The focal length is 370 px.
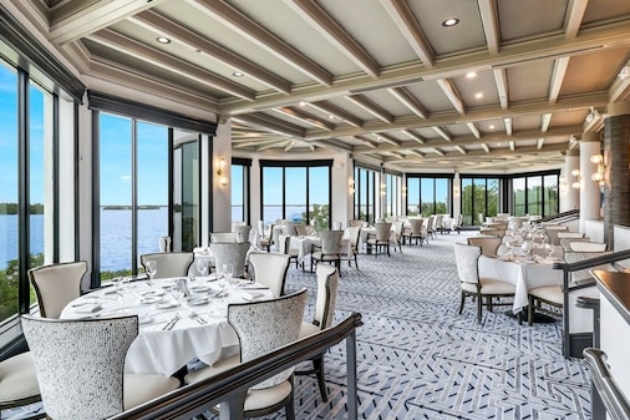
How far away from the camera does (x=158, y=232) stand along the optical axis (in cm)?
647

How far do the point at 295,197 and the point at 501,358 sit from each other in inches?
443

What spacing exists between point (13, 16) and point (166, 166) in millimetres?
3619

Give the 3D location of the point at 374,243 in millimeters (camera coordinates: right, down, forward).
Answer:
(1765, 1027, 11361)

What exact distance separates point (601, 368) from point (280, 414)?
2.17 m

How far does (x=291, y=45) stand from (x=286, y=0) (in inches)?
58.0

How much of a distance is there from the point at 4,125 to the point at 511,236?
796 centimetres

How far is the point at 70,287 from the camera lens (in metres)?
3.25

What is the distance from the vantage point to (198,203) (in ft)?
24.1

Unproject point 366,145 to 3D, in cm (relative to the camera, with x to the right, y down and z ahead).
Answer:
(181, -234, 1338)

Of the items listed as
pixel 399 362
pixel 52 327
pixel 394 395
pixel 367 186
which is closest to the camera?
pixel 52 327

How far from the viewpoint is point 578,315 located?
12.7ft

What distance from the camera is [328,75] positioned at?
6.10 m

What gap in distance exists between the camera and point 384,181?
1779 centimetres

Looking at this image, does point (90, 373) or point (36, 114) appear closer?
point (90, 373)

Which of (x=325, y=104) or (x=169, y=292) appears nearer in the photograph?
(x=169, y=292)

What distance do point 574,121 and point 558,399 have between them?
9.31 m

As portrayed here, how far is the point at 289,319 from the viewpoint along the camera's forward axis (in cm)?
211

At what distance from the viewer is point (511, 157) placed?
16015mm

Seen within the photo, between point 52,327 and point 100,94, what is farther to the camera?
point 100,94

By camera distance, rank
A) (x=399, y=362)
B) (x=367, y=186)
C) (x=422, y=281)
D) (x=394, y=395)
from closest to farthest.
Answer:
(x=394, y=395)
(x=399, y=362)
(x=422, y=281)
(x=367, y=186)

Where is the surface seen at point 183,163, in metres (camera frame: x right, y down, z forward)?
(-2.79, -0.97, 7.52)

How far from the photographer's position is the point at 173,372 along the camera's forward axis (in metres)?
2.15
